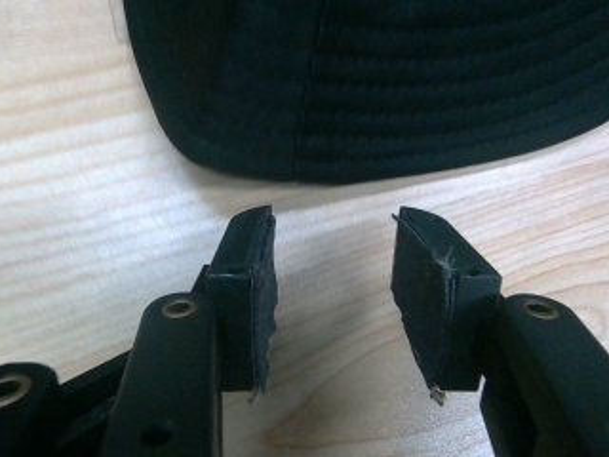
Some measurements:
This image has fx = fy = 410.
[request] So how far away from us is the black bucket hat near column 408, row 86 in this picture?
[reply] Roughly 0.123m.
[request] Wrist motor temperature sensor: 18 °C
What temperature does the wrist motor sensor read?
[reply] The wrist motor temperature sensor reads 18 °C.
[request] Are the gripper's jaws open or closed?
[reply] The gripper's jaws are open, with a gap between them.
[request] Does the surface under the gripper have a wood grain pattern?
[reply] Yes, the surface has a light wood grain pattern.
[request] Give an estimate of the distance between the black bucket hat near column 408, row 86 and the surface at column 170, row 56.
[reply] Roughly 0.074m.
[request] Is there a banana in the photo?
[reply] No, there isn't one.
[request] What depth does the camera see the surface at column 421, row 33 at?
[reply] Roughly 0.117m.
